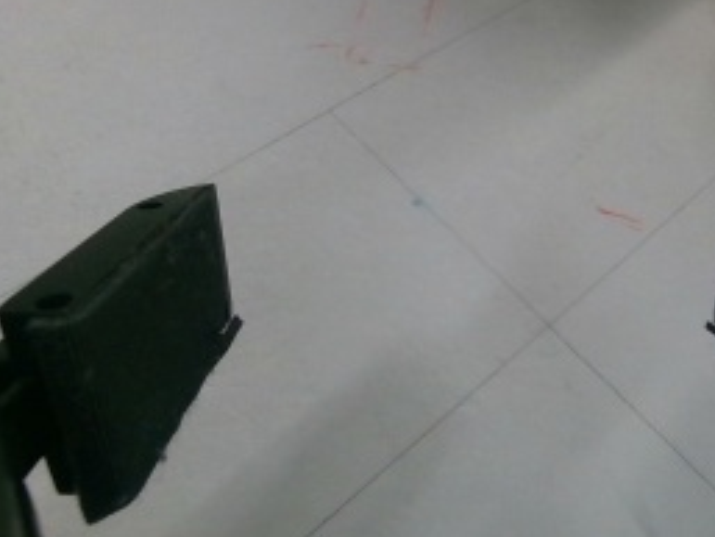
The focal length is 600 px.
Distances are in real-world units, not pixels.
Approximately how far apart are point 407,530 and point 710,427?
7.5 cm

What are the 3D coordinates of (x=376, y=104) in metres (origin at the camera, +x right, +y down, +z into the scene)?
(0.007, -0.050, 0.185)

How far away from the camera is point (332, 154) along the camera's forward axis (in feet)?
0.577

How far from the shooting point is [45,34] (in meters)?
0.202

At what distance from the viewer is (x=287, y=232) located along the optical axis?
6.40 inches

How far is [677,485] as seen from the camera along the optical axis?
0.126 m

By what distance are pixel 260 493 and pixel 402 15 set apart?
0.517 feet

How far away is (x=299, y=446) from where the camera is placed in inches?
5.26

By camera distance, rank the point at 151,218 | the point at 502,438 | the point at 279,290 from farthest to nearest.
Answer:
the point at 279,290, the point at 502,438, the point at 151,218

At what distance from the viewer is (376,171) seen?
6.79 inches

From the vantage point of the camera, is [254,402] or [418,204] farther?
[418,204]

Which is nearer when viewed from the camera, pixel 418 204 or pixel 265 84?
pixel 418 204

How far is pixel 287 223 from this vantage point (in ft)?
0.538

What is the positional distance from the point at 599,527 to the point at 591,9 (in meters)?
0.173

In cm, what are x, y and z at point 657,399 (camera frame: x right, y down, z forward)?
(7.2, 3.1, 13.6)

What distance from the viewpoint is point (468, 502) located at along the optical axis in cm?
12.6

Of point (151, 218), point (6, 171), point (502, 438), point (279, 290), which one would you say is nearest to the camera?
point (151, 218)

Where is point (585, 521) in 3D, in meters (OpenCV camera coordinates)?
(0.049, 0.054, 0.123)

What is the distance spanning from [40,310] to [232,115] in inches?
4.91

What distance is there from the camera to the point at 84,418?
0.071 metres

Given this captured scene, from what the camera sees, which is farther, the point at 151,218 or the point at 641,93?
the point at 641,93

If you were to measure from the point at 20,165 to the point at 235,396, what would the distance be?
0.092m
